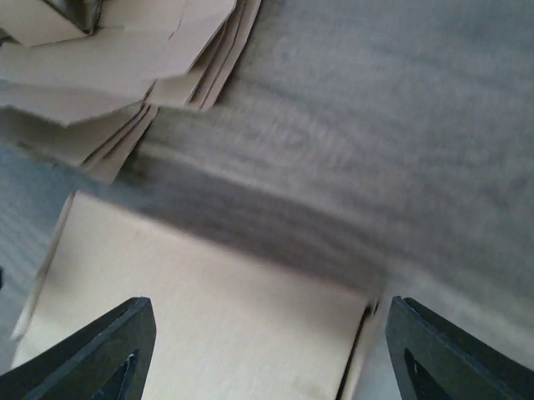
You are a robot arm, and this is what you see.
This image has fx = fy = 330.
- sideways alignment to the cardboard @ (251, 329): Left by 8 millimetres.
- fingers-to-cardboard @ (251, 329) vertical offset, tool frame: Down by 37 millimetres.
- jaw tips to the cardboard @ (251, 329) forward along the gripper's axis: 30 millimetres.
